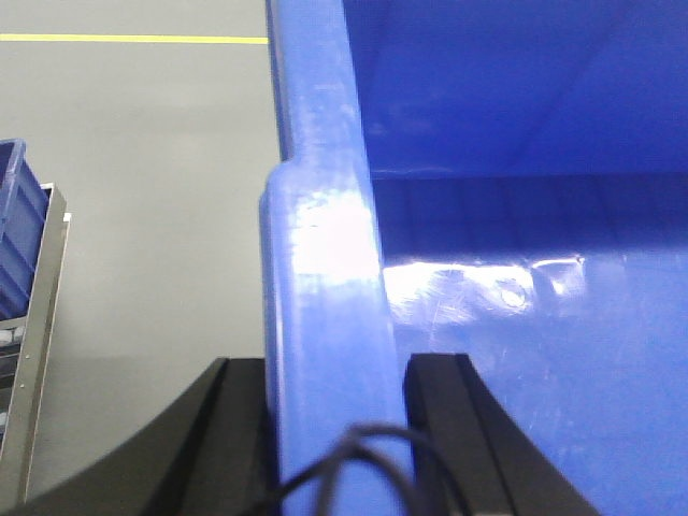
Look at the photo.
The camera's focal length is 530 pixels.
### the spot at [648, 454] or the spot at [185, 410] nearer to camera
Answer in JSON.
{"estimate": "spot at [185, 410]"}

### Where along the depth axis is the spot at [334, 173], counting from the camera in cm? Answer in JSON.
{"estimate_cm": 10.6}

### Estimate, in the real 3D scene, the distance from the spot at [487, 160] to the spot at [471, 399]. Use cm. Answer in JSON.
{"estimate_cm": 24.4}

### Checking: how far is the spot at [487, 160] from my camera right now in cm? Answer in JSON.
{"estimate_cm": 31.4}

